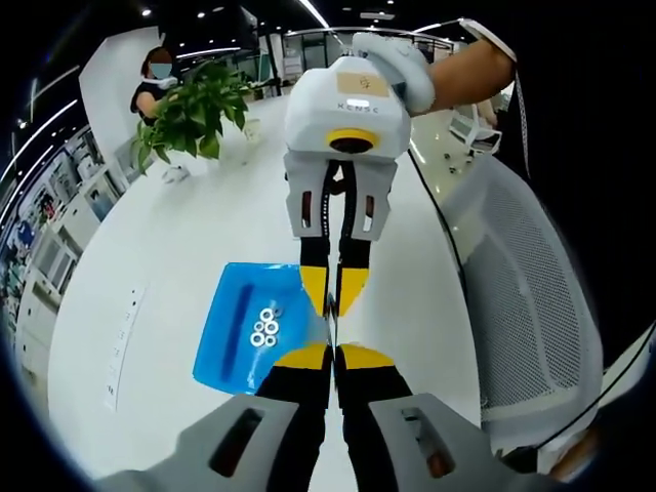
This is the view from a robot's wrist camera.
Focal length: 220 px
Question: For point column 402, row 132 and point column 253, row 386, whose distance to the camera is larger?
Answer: Point column 253, row 386 is the more distant one.

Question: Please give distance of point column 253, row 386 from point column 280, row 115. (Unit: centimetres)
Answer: Close to 108.8cm.

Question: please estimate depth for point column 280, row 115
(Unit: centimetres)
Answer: Close to 90.6cm.

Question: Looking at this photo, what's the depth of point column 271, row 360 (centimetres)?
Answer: 23.6cm or so.

